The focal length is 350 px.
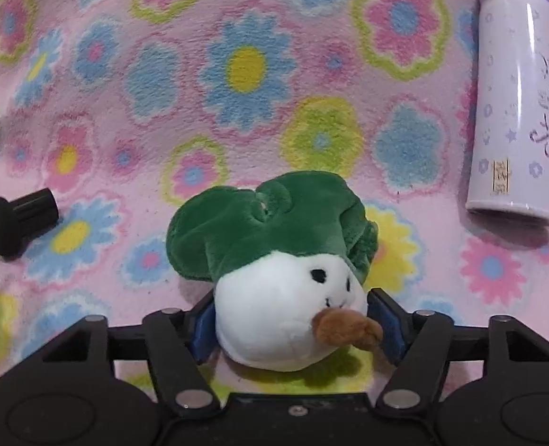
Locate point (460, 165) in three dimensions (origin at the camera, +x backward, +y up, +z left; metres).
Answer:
(-0.202, 0.037, -0.118)

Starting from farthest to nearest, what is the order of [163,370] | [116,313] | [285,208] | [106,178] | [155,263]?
[106,178]
[155,263]
[116,313]
[285,208]
[163,370]

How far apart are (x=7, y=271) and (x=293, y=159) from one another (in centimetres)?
19.5

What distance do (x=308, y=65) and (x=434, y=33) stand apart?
8.6 centimetres

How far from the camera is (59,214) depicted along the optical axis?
0.686ft

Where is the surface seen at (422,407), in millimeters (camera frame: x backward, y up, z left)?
(-52, -33, -25)

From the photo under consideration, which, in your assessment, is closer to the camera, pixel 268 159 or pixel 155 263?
pixel 155 263

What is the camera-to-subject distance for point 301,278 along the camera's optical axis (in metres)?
0.095

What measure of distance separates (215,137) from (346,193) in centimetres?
12.4

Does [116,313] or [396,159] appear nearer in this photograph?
[116,313]

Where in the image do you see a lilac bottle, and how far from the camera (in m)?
(518, 99), 0.154 m

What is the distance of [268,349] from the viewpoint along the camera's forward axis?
96 mm

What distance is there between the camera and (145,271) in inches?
6.83

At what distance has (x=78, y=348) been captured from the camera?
0.079 m

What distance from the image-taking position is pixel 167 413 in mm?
55

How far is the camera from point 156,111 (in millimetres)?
223

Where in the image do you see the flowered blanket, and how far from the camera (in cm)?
(244, 66), 20.7 cm

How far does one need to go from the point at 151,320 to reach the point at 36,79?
25.6 centimetres

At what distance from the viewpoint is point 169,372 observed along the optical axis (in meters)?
0.066
